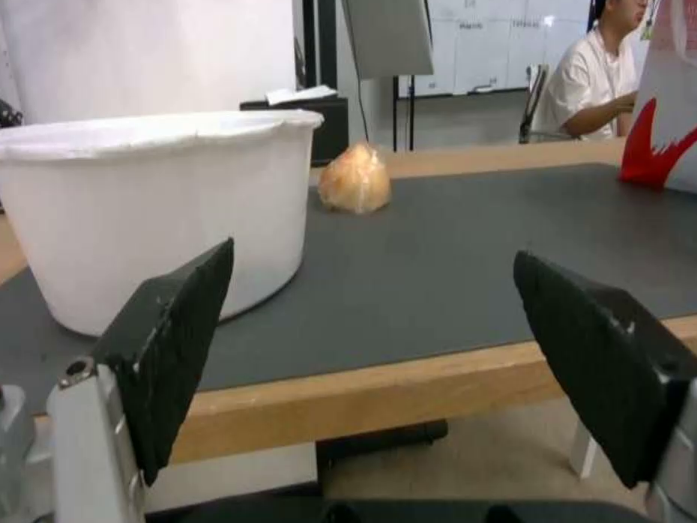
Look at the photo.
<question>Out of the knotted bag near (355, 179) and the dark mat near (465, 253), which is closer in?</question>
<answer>dark mat</answer>
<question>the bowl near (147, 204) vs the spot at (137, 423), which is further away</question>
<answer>bowl near (147, 204)</answer>
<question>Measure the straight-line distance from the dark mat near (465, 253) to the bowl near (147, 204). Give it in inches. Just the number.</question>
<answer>10.7</answer>
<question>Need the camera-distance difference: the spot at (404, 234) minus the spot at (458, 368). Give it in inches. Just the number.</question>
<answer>6.6</answer>
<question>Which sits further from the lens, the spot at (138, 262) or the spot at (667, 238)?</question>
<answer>spot at (667, 238)</answer>
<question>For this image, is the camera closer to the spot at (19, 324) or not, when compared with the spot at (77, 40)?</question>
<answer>Yes</answer>
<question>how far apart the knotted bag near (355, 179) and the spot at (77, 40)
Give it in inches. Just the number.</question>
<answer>25.4</answer>
